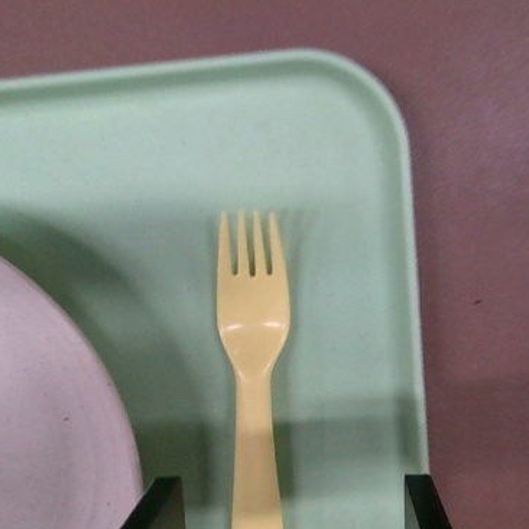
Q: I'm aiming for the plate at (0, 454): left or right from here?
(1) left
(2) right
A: (1)
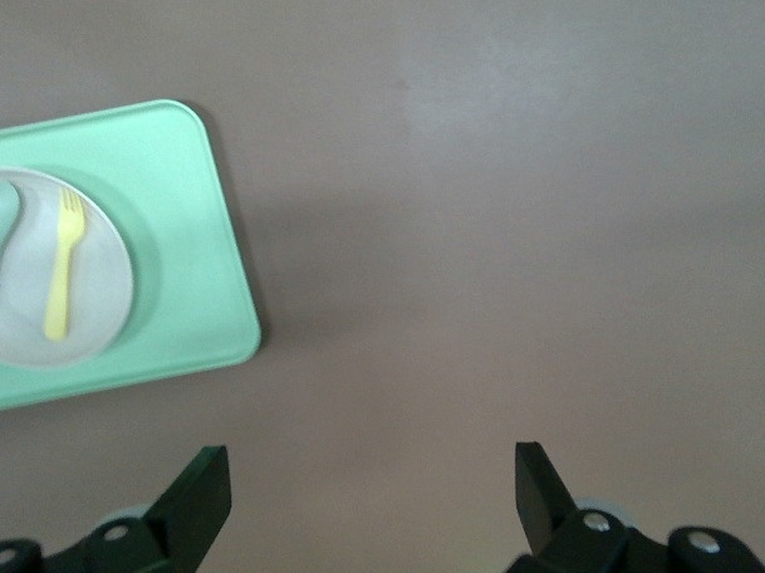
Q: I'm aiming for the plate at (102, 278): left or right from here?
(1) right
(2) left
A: (2)
